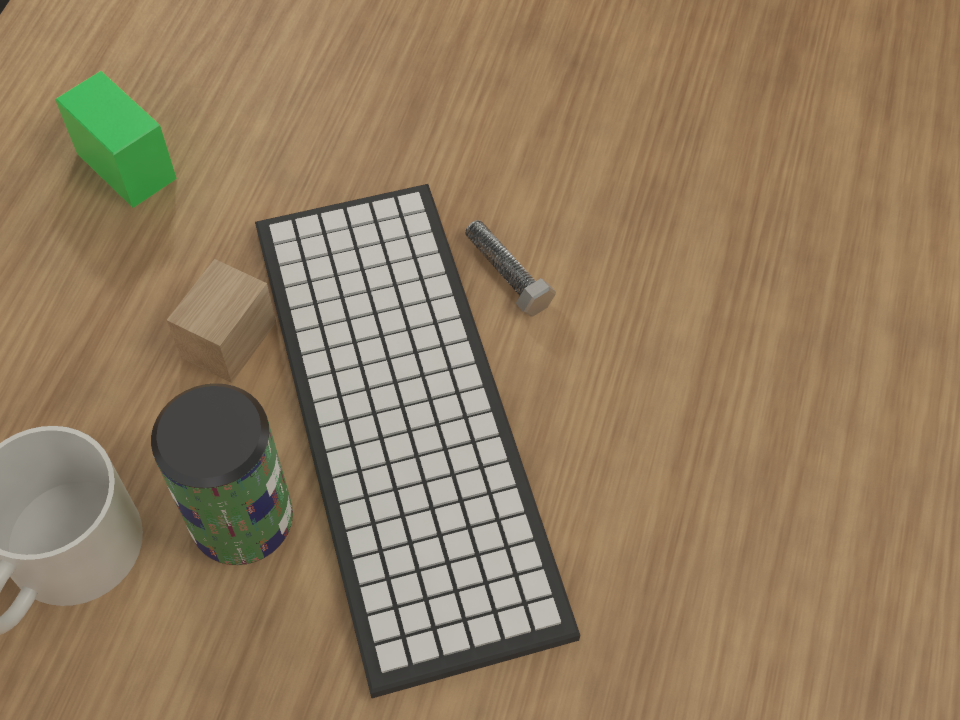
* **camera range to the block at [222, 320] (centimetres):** 84
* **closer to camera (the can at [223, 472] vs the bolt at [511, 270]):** can
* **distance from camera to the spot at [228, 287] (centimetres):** 85
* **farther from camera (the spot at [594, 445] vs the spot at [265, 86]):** spot at [265, 86]
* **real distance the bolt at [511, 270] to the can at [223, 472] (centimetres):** 28
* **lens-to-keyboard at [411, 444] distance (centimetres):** 83
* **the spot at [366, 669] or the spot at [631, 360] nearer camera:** spot at [366, 669]
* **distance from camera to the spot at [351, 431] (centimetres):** 83
